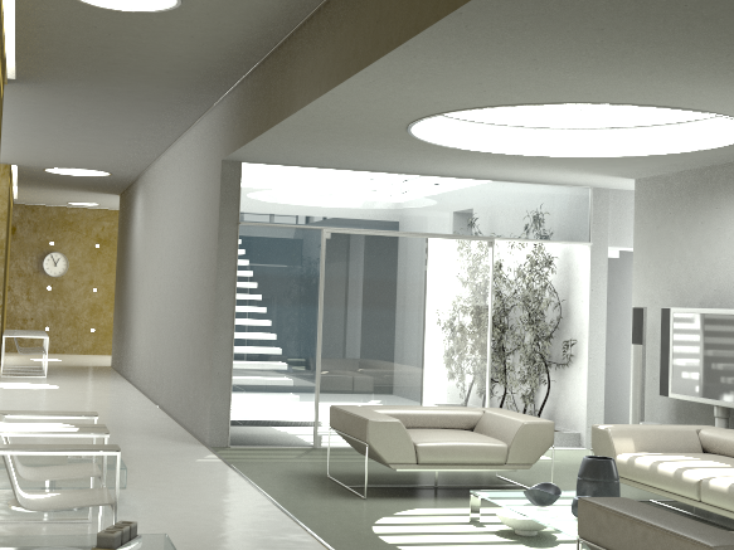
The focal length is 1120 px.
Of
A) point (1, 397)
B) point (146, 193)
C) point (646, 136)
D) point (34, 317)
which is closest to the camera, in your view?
point (646, 136)

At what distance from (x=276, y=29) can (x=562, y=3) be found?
136 inches

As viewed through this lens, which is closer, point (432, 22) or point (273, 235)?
point (432, 22)

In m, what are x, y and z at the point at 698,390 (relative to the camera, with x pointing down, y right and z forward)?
(0.95, 2.73, 9.40)

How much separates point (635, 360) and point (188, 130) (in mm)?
5605

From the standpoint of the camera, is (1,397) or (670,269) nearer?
(670,269)

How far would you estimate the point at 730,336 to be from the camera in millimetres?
9008

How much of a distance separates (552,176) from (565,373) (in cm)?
233

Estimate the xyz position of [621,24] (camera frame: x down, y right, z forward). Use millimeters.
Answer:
(-1133, 1147, 5061)

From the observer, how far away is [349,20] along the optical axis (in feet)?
21.4

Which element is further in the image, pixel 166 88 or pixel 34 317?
pixel 34 317

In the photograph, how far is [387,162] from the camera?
10.3 meters

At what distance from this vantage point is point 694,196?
994 centimetres

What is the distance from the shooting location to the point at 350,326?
10.8m

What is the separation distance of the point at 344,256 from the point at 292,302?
26.6 inches

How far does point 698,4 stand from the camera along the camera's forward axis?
15.4ft

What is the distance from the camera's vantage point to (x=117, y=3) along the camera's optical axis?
735 cm

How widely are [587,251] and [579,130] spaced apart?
2.58 m

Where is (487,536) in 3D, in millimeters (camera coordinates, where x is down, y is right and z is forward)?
(1602, 737, 6948)

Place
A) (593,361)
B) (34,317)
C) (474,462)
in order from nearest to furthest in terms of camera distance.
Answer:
(474,462) → (593,361) → (34,317)

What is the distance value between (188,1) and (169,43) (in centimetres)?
125

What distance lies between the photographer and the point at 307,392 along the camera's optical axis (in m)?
10.7

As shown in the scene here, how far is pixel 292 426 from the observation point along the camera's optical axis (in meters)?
10.7
